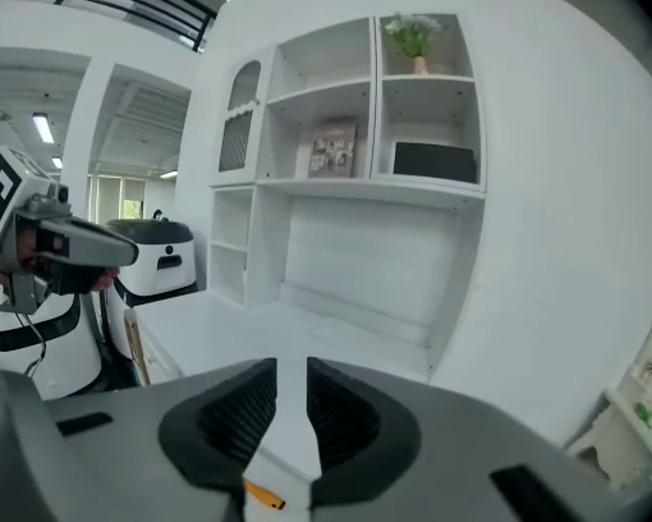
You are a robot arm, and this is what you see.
Q: From this vantage point, how far off is pixel 312,143?
A: 70.1 centimetres
Q: Pixel 440,230 or pixel 317,87: which one is nearer the camera?
A: Pixel 317,87
Q: Pixel 413,197 — depth?
A: 56.0 centimetres
